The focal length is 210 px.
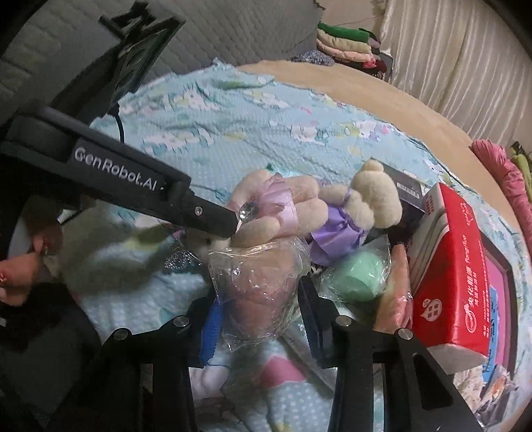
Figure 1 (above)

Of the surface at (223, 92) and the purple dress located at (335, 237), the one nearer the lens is the purple dress located at (335, 237).
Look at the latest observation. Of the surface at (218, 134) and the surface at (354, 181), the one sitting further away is the surface at (218, 134).
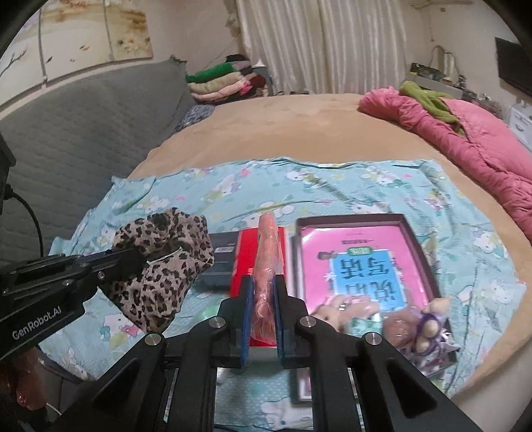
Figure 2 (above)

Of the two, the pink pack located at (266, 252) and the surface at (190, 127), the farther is the surface at (190, 127).
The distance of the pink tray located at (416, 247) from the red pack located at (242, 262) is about 310 millimetres.
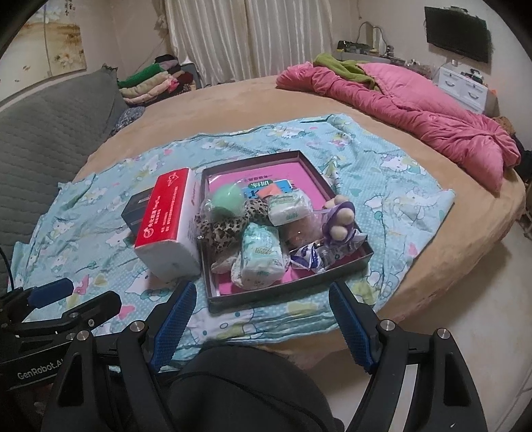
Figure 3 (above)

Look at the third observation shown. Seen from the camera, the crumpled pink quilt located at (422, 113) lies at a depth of 534 millimetres.
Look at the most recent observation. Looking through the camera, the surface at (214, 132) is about 700 millimetres away.
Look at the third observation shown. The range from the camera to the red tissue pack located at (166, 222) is 269 millimetres.
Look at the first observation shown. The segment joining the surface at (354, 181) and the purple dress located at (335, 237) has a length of 52 millimetres.
